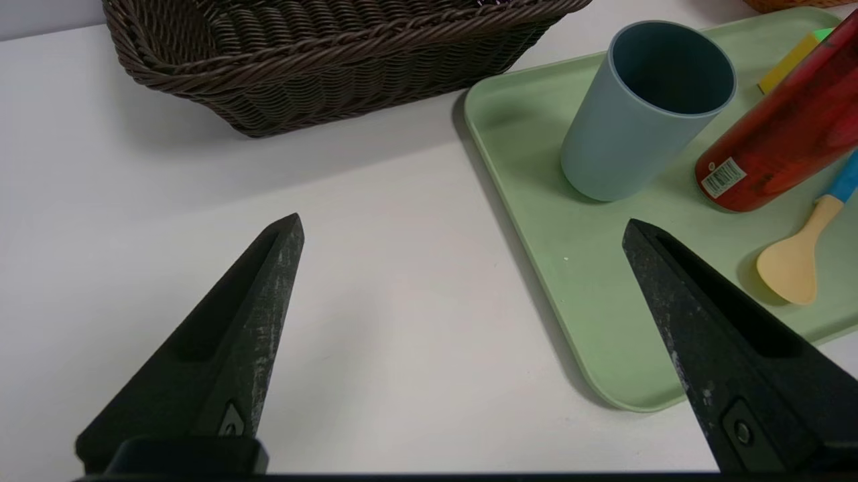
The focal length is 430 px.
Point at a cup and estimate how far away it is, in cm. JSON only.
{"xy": [643, 114], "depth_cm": 22.6}
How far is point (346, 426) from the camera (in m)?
0.25
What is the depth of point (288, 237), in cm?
11.1
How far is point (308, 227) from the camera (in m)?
0.30
